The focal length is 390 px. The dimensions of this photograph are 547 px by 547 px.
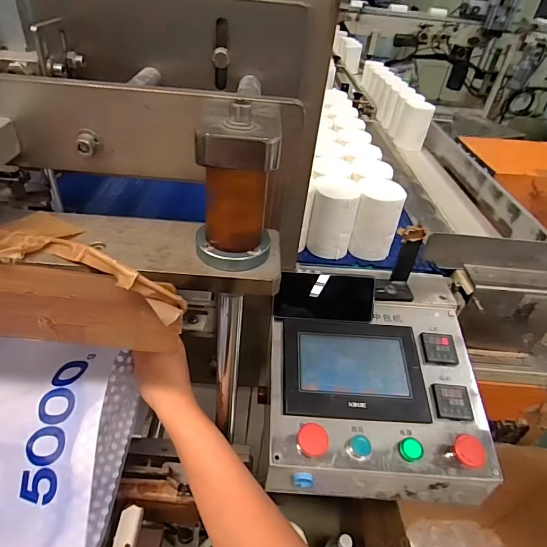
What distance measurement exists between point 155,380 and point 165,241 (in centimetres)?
18.0

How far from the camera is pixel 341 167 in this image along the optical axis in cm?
79.0

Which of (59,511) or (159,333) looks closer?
(159,333)

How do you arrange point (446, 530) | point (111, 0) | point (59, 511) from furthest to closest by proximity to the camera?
point (446, 530), point (111, 0), point (59, 511)

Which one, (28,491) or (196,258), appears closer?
(196,258)

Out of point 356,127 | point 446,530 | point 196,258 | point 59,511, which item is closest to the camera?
point 196,258

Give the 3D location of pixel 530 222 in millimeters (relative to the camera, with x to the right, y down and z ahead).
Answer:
(507, -102, 799)

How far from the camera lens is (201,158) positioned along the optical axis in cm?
22.3

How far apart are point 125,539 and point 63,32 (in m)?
0.52

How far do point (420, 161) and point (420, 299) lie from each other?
0.67 metres

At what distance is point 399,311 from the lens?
0.66 metres

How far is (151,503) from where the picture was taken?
0.46m

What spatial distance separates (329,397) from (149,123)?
44.0 centimetres

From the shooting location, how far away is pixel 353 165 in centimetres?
79.7

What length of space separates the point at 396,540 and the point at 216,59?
0.90m

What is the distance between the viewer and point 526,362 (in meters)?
0.81

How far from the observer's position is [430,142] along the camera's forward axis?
1238 millimetres

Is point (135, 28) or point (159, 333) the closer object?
point (159, 333)

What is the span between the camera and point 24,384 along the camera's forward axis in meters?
0.40

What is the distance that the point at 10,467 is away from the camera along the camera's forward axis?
36.3cm

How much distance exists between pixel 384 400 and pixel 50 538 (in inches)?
16.84

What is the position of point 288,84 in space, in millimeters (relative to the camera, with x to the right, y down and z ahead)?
(17, -220, 450)

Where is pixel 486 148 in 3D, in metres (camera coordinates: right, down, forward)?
(0.553, -0.328, 1.045)
